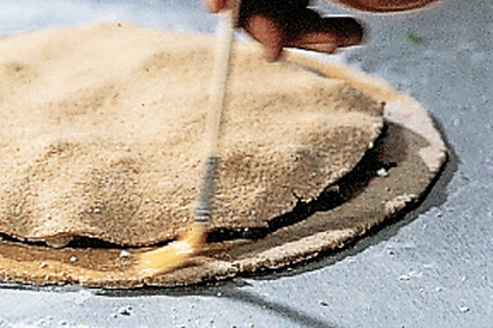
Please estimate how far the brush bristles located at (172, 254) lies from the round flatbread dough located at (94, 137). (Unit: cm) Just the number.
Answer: 8.8
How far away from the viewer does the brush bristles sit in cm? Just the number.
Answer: 80.9
